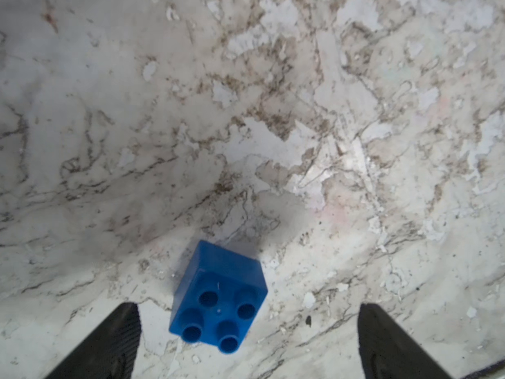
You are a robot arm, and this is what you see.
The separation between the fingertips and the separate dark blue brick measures 1.6 cm.
